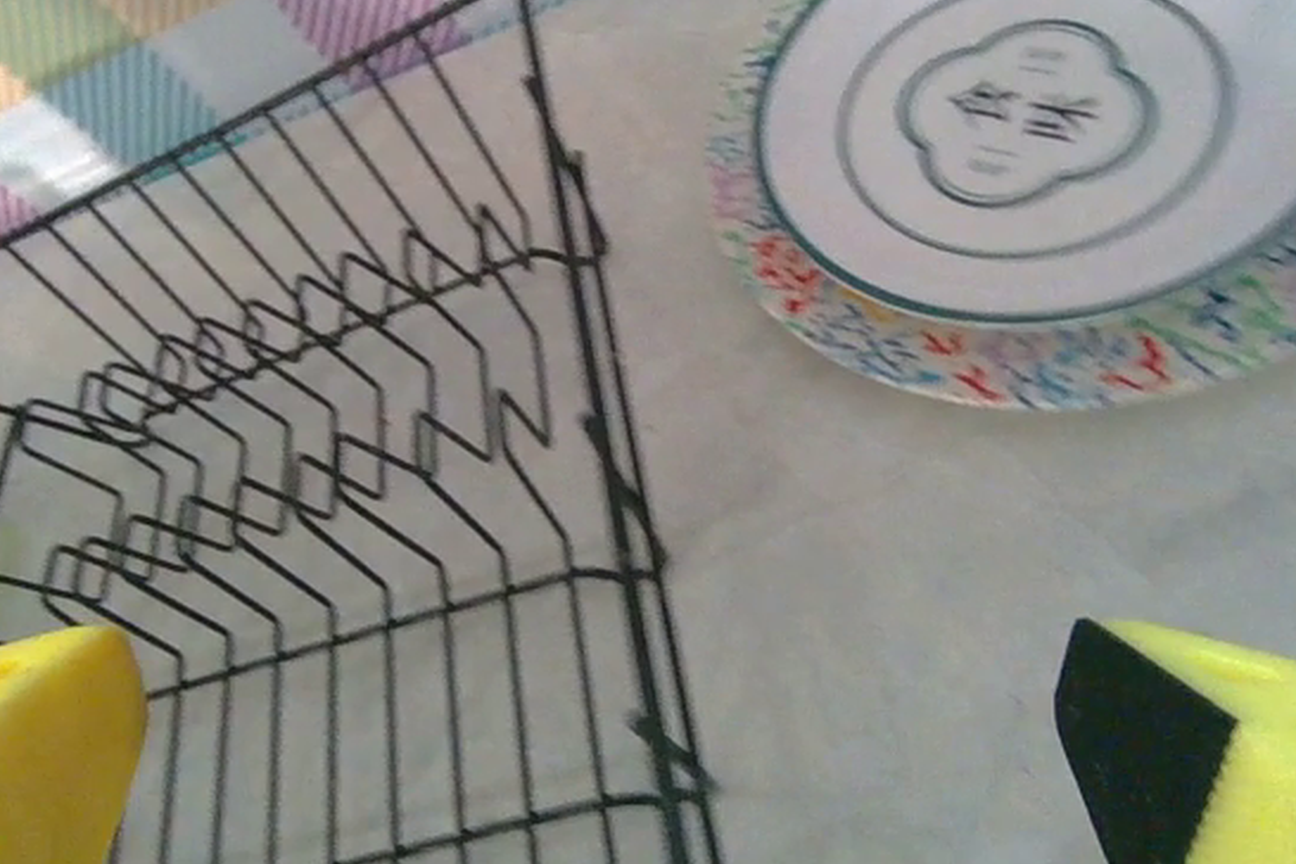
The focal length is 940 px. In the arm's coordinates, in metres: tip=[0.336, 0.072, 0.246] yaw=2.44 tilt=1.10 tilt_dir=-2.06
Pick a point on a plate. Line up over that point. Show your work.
Plate: at (1050, 117)
Where the gripper would land: (908, 850)
Offset right in the picture ≈ 0.100 m
Offset up in the picture ≈ 0.232 m
Picture right, in the arm's axes = (cos(yaw), sin(yaw)) = (cos(2.44), sin(2.44)) = (-0.764, 0.645)
Picture up, in the arm's axes = (-sin(yaw), cos(yaw)) = (-0.645, -0.764)
Move = offset right × picture right + offset up × picture up = 0.100 × (-0.764, 0.645) + 0.232 × (-0.645, -0.764) = (-0.226, -0.113) m
New position = tip + move = (0.336, 0.072) + (-0.226, -0.113) = (0.110, -0.041) m
Length of the move = √((-0.226)² + (-0.113)²) = 0.253 m
Lined up before moving (within 0.02 m)? 0.253 ≥ 0.02, so no
